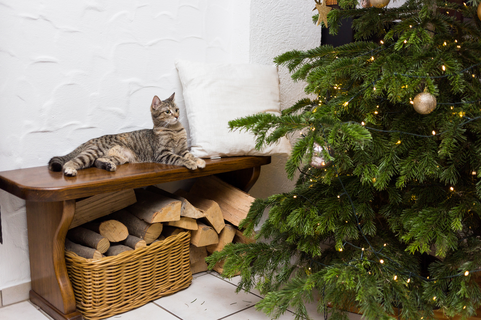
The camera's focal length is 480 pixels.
From the white throw pillow @ 228,105 to the firewood log @ 224,197 it is 37 cm.
In reality, the white throw pillow @ 228,105 is 42 cm wide.
The photo places the firewood log @ 224,197 at a depth of 189 cm.
